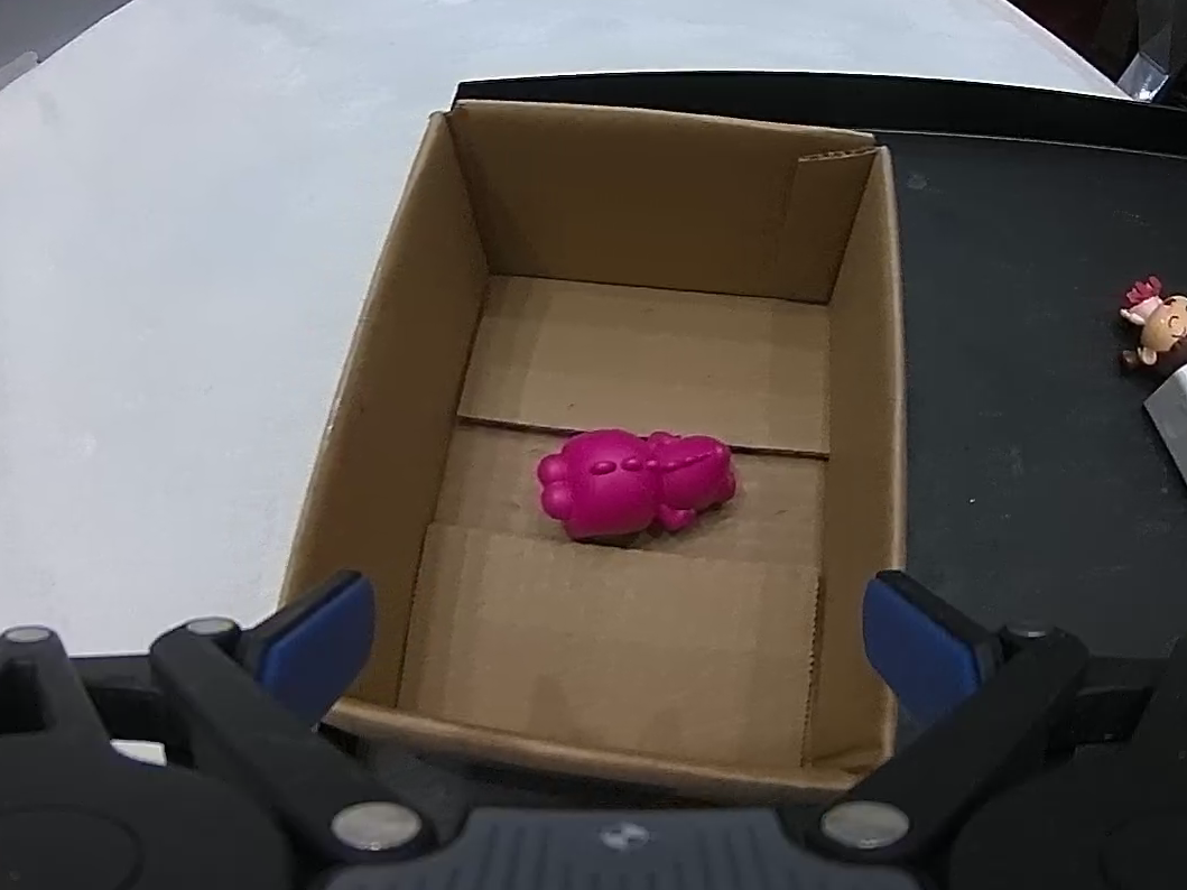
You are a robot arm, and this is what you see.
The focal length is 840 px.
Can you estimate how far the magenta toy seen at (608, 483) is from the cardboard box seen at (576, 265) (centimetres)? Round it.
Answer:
The actual distance between the cardboard box seen at (576, 265) and the magenta toy seen at (608, 483) is close to 10cm.
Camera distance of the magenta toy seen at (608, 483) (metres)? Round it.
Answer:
The magenta toy seen at (608, 483) appears at a camera distance of 0.27m.
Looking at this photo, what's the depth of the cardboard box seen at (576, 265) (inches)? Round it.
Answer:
From the lens, the cardboard box seen at (576, 265) is about 13in away.
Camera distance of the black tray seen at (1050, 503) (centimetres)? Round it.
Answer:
The black tray seen at (1050, 503) appears at a camera distance of 29cm.
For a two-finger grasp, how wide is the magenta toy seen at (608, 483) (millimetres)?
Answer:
Side to side, the width of the magenta toy seen at (608, 483) is about 32mm.
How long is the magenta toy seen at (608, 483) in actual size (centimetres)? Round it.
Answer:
At its longest, the magenta toy seen at (608, 483) measures roughly 6cm.
